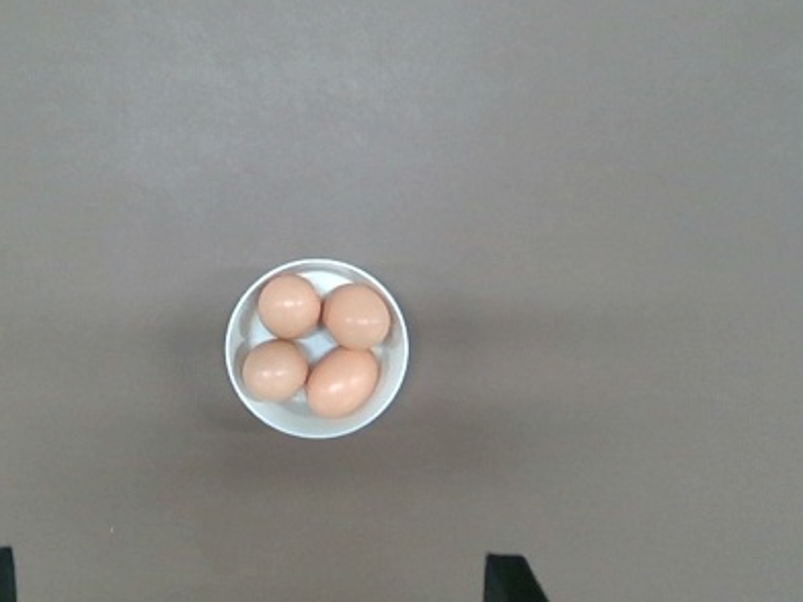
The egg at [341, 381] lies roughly 36 cm from the fingertips.
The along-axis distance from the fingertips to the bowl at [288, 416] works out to 36 cm.
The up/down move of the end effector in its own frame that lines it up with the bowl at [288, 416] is 7 cm down.
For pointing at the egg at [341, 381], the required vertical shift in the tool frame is down.
